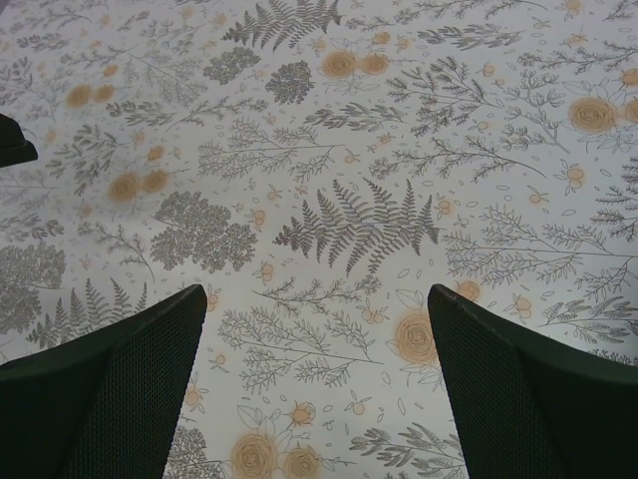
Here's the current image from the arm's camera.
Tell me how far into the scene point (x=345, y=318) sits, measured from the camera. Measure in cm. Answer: 35
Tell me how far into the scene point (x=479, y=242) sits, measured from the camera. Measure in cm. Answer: 35
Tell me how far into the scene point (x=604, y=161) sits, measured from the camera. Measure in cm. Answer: 35
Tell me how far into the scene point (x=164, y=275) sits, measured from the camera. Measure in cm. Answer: 40
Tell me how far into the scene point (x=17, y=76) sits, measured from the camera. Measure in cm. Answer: 57
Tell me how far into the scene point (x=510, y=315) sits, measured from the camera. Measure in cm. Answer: 32
